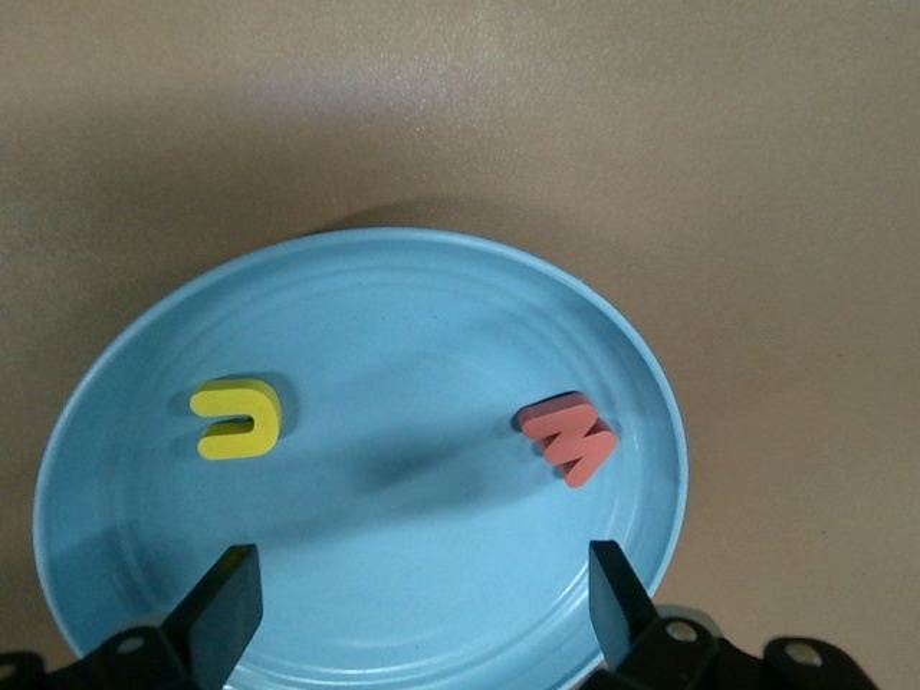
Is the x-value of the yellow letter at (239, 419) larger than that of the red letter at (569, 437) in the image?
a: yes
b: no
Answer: b
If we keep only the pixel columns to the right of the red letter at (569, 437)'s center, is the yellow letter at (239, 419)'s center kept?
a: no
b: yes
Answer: a
